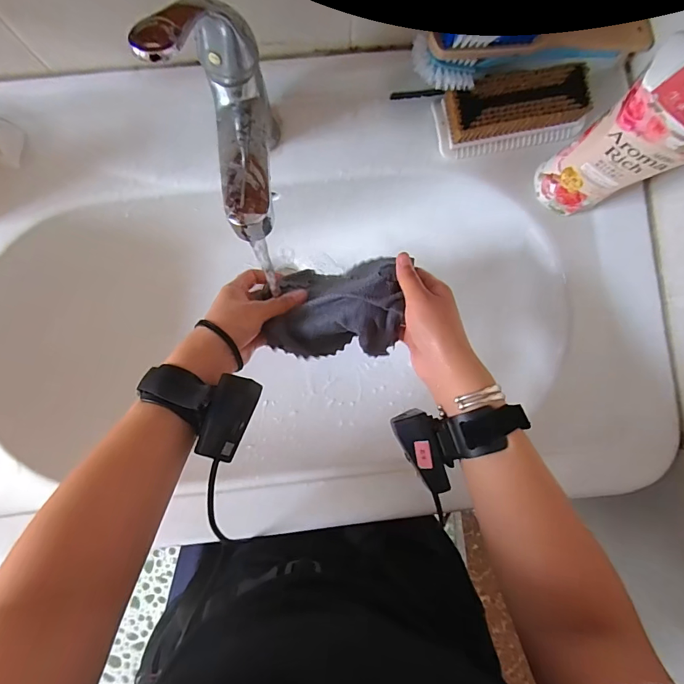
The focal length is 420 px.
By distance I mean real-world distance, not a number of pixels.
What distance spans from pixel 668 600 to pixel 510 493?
0.295m

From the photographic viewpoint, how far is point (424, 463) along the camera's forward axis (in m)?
0.351

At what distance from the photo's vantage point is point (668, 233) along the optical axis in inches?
16.39

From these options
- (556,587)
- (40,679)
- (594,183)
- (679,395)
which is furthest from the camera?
(679,395)

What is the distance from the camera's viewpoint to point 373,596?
0.339m

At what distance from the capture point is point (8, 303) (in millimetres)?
440

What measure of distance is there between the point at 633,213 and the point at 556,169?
0.102 meters

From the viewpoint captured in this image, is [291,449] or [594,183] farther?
[291,449]

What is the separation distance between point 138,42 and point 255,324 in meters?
0.233

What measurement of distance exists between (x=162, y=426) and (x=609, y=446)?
1.445ft

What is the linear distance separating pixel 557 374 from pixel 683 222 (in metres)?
0.184

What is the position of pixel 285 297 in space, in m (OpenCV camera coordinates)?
(-0.058, -0.045, 0.426)

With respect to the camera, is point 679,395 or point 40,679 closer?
point 40,679

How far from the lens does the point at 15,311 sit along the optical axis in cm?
44.1

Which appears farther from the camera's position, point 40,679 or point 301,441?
point 301,441

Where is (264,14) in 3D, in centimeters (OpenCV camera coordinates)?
(-7.0, -29.7, 37.9)

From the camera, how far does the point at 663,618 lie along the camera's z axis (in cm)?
44.1

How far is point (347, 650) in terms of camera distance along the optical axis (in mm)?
307

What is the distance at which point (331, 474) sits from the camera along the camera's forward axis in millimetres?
423

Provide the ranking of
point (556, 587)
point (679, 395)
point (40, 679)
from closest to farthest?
point (40, 679) → point (556, 587) → point (679, 395)

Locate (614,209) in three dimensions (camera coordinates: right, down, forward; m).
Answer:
(0.289, -0.140, 0.443)

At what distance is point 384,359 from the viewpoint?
21.41 inches

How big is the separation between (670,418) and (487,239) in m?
0.267
